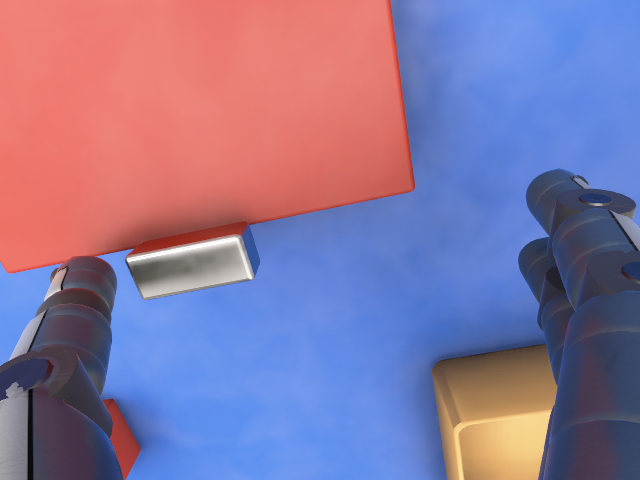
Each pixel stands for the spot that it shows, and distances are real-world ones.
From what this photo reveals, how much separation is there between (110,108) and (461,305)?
200 mm

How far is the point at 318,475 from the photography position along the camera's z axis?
0.287 meters

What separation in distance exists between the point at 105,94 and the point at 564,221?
13.8 cm

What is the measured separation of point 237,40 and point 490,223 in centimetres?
15.7

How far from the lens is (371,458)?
278 mm

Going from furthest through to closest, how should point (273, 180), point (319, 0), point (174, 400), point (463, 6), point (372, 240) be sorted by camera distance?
point (174, 400), point (372, 240), point (463, 6), point (273, 180), point (319, 0)

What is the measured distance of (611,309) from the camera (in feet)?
0.198

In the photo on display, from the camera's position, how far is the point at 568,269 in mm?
82

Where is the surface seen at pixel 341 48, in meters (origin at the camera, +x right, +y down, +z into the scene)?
(0.007, -0.058, 0.118)

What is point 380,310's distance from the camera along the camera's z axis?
0.231m

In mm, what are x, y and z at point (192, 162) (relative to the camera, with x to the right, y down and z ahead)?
(-43, -26, 133)

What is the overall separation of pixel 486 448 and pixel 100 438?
272 millimetres

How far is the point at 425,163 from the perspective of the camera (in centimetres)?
19.7

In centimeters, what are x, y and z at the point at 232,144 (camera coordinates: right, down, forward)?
(-2.9, -3.2, 13.0)

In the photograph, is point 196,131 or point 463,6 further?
point 463,6

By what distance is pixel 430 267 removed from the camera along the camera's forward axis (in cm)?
22.0

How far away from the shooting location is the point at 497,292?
0.225 meters

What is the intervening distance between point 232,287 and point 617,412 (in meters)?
0.202

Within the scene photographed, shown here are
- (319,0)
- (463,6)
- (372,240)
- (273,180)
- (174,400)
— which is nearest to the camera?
(319,0)

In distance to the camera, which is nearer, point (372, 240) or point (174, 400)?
point (372, 240)

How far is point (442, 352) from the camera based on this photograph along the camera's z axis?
242 millimetres

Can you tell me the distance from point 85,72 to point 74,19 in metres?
0.015

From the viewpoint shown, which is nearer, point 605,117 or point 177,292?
point 177,292
